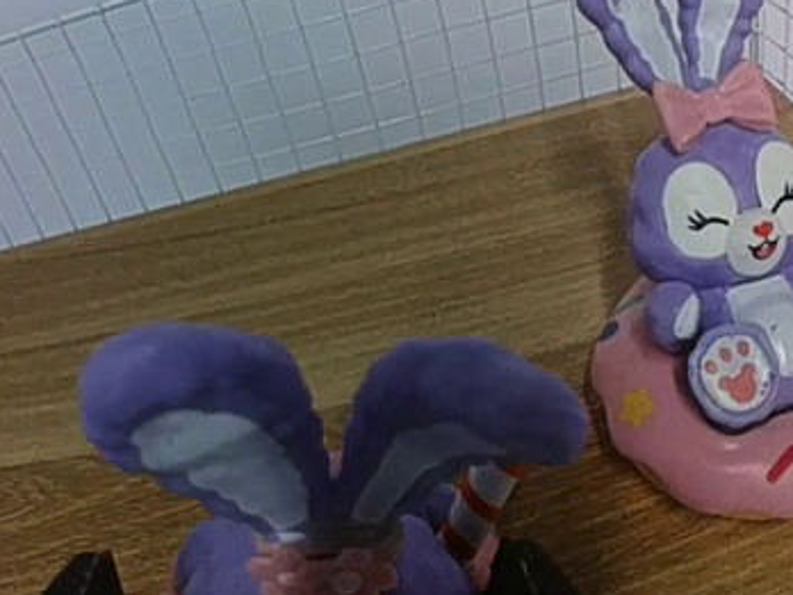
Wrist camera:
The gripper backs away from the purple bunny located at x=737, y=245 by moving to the left.
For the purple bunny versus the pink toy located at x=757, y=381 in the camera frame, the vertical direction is up.
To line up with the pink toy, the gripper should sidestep right.
